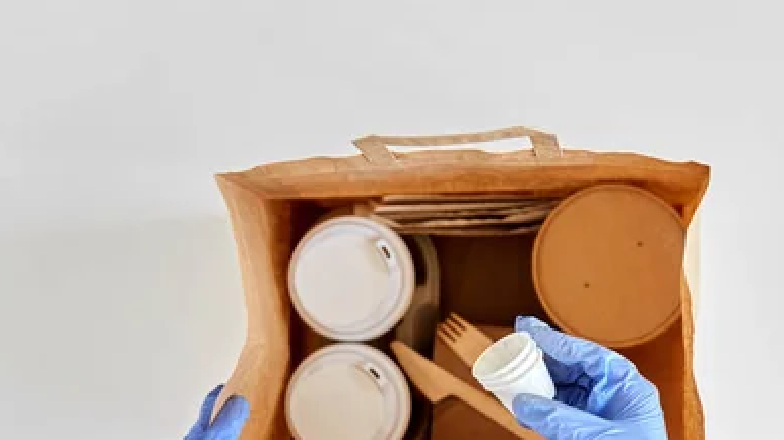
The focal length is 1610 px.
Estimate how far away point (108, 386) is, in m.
1.18
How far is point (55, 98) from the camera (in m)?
1.18
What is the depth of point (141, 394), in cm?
117.7
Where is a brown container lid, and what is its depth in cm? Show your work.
Location: (612, 264)
Endpoints: (606, 185), (616, 345)
Size in the image = √((616 − 606)² + (345 − 185)²) = 160 px
Real size ≈ 11.1 cm
Depth = focal length × real size ÷ size in the image = 1610 × 11.1 ÷ 160 = 111.7 cm
